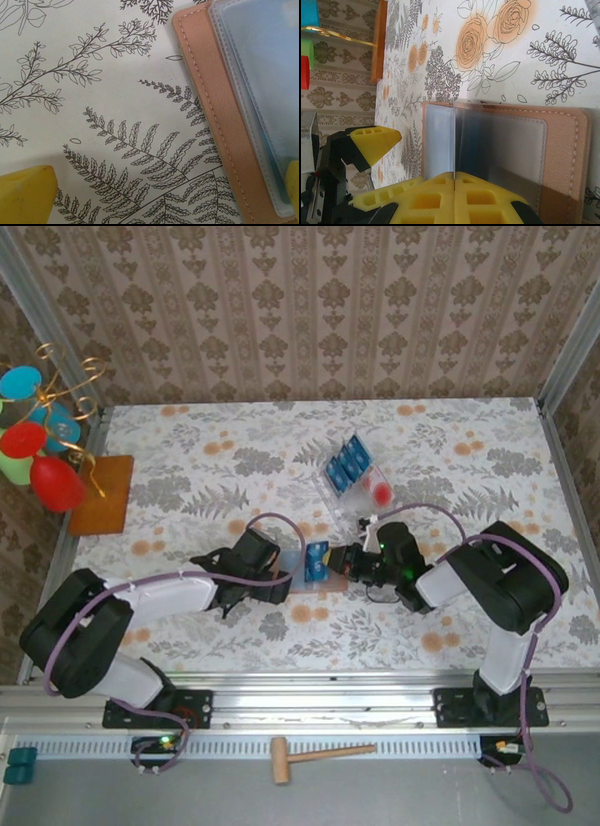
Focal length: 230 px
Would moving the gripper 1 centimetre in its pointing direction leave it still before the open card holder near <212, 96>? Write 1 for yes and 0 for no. 1
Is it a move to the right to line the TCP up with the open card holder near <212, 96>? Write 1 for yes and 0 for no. 1
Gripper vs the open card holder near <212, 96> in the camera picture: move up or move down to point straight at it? up
